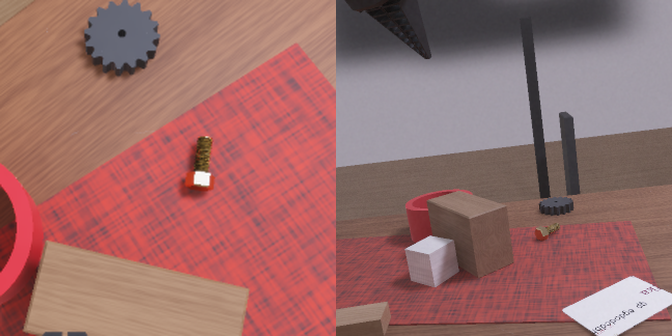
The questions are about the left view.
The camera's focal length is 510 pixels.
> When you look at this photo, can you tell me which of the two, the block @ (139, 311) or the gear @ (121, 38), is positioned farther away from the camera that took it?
The gear, I'd say.
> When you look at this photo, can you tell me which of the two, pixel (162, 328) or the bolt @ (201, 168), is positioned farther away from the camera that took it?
The bolt @ (201, 168), I'd say.
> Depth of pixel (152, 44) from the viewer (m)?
Maybe 0.349m.
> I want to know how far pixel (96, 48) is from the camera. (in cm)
Maybe 34.4cm.
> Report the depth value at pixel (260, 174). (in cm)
Roughly 34.8cm.
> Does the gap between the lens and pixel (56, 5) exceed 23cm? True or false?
true
